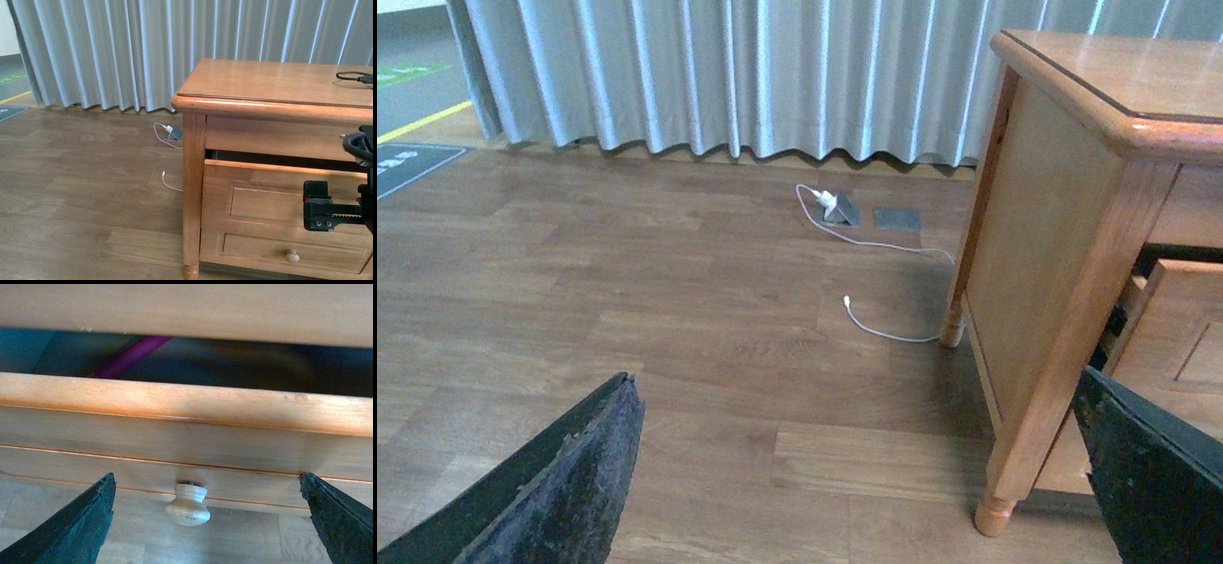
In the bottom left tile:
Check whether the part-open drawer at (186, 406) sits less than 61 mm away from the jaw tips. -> Yes.
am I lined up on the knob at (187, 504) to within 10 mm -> No.
